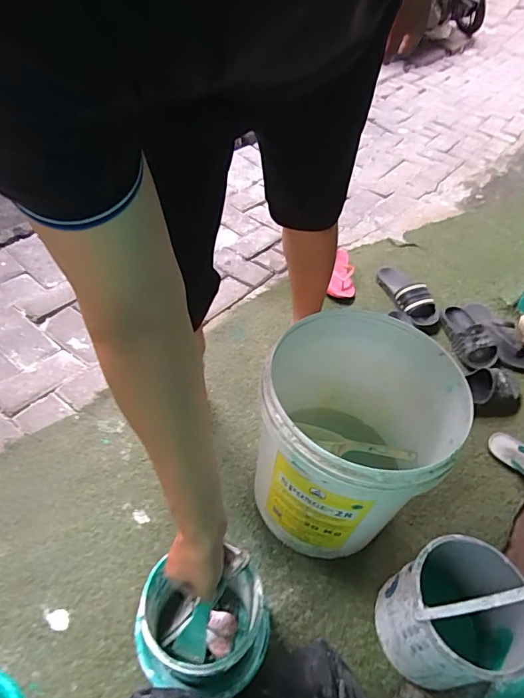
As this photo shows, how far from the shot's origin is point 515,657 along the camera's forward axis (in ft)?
2.122

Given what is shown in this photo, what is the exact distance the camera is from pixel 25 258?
53.60 inches

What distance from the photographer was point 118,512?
875 mm

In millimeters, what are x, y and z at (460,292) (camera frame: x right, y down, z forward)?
(649, -184, 1486)

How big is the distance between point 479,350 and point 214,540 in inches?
40.26

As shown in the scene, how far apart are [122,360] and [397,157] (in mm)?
2402

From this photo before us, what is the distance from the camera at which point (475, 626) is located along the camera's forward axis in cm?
78.9

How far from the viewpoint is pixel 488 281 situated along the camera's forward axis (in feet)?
5.212

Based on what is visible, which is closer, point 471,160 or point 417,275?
point 417,275

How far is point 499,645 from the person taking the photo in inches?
28.01

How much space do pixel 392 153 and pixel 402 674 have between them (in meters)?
2.342

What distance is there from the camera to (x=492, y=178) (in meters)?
2.331

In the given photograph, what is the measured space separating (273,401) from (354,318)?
0.841ft

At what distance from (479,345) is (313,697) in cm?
94.9

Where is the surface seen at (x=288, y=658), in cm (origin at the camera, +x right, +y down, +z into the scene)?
(4.4, 50.7, 74.3)

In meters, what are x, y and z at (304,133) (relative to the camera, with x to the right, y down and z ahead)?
(0.071, -0.360, 0.760)

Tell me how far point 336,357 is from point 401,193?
1.499m

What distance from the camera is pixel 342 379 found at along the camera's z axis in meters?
0.876

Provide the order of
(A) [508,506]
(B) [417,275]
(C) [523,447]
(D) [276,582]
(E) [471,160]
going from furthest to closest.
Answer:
(E) [471,160] → (B) [417,275] → (C) [523,447] → (A) [508,506] → (D) [276,582]

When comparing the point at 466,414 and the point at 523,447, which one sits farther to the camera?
the point at 523,447

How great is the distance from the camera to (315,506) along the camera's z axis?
2.268 feet

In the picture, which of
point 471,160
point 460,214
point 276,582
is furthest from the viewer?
point 471,160

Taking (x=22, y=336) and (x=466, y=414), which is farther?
(x=22, y=336)
